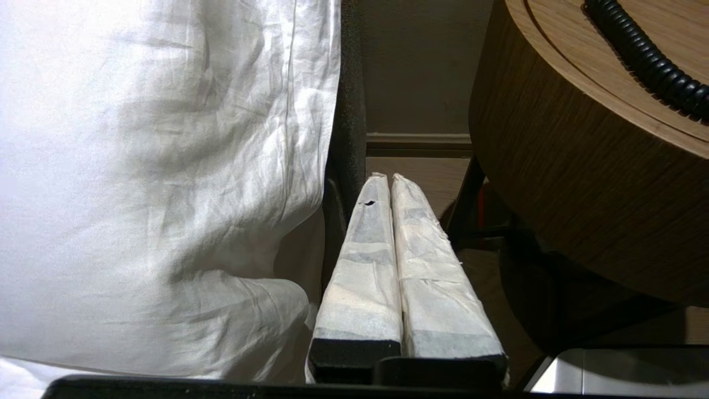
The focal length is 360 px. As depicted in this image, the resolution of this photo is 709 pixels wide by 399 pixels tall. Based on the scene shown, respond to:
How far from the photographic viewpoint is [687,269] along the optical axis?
10.20 inches

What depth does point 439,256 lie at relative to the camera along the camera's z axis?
0.095 meters

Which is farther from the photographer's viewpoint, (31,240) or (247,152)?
(247,152)

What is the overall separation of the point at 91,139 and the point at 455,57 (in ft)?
2.181

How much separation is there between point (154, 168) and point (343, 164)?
408 millimetres

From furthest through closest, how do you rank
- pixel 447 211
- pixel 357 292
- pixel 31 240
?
pixel 447 211
pixel 31 240
pixel 357 292

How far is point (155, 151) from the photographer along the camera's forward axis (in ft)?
0.556

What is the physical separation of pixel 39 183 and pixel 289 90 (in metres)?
0.158

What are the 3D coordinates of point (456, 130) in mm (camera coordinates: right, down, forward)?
(242, -178, 896)

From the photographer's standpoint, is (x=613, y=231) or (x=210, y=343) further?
(x=613, y=231)

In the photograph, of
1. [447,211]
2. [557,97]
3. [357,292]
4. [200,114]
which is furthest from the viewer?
[447,211]

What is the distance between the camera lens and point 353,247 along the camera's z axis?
0.320 feet

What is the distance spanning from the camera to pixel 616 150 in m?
0.228

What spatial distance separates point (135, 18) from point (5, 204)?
0.102m

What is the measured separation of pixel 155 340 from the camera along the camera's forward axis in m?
0.163

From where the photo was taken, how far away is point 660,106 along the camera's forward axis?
219 mm

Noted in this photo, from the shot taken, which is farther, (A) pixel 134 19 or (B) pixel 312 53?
(B) pixel 312 53

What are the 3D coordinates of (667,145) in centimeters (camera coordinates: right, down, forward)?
(17.5, -3.2, 20.5)

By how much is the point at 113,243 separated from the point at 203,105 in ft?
0.278

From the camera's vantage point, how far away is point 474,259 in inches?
31.01

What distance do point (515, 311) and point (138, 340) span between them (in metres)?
0.735

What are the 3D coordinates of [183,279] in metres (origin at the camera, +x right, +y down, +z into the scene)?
(-0.082, 0.036, 0.168)

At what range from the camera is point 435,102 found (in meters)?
0.803
